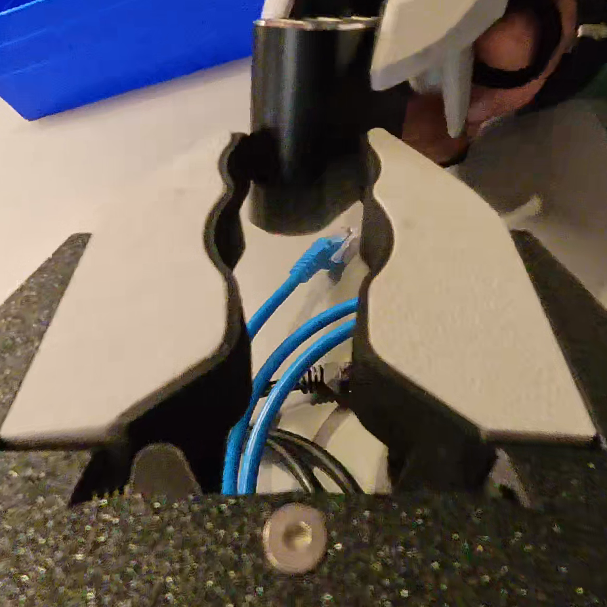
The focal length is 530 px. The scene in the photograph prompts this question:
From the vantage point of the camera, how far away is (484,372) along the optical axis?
73 mm

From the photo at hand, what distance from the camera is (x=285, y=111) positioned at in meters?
0.114

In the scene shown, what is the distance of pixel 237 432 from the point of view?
0.220 m

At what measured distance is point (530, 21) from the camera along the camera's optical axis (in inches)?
6.28

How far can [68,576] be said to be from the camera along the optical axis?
54mm

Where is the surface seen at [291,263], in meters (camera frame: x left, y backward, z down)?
(0.007, -0.280, -0.025)

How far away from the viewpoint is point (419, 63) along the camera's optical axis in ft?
0.409

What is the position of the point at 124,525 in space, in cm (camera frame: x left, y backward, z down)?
(1.7, -5.7, 2.0)

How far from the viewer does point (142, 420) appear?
6.9cm

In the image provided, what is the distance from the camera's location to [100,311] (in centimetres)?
8.0

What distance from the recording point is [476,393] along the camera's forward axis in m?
0.071
